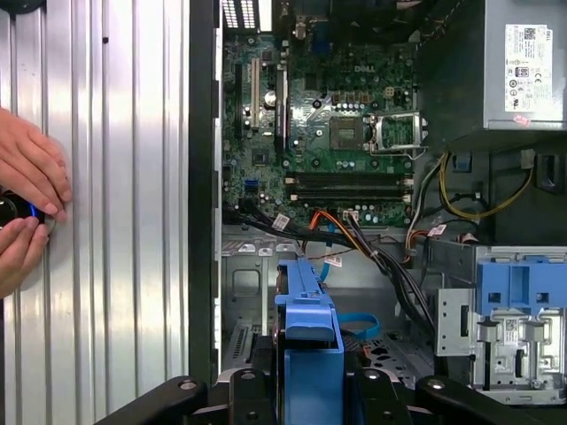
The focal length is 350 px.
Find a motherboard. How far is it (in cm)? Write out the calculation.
Position in the image: (322, 130)
Opposite edges: (317, 207), (324, 45)
Size in pixels = sqrt((324 - 317)^2 + (207 - 45)^2) = 162 px
True size ≈ 20.9 cm
Distance = focal length * true size / size in pixels = 350 * 20.9 / 162 = 45.2 cm
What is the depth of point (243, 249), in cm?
31.2
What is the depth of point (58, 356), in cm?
46.6
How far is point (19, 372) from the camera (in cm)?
46.6
